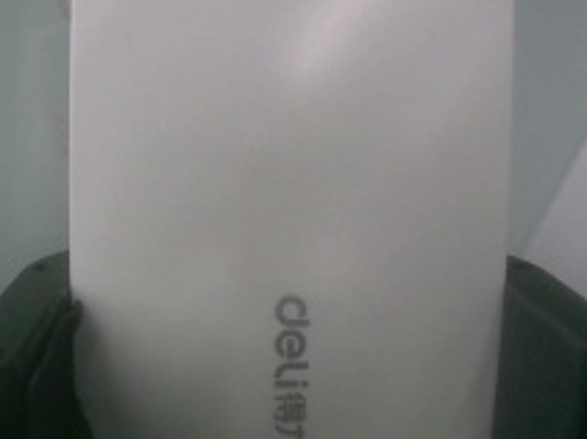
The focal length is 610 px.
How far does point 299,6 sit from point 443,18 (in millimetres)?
19

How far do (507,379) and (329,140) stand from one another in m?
0.042

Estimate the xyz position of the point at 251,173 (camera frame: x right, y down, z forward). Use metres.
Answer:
(-0.006, -0.006, 0.081)

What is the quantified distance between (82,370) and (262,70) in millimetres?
49

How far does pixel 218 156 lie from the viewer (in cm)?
8.1

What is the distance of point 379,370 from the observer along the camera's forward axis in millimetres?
85

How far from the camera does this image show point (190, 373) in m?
0.083

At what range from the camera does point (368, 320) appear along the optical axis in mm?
84

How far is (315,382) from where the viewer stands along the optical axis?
0.083 metres

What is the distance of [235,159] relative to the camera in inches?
3.20

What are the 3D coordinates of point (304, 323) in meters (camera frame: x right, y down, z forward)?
(0.001, 0.014, 0.083)

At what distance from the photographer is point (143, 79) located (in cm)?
8.0

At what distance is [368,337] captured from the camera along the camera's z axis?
0.084m

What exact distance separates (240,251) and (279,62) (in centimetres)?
2.6

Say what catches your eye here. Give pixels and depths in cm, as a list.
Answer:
- white eraser [290, 254]: 8.2 cm
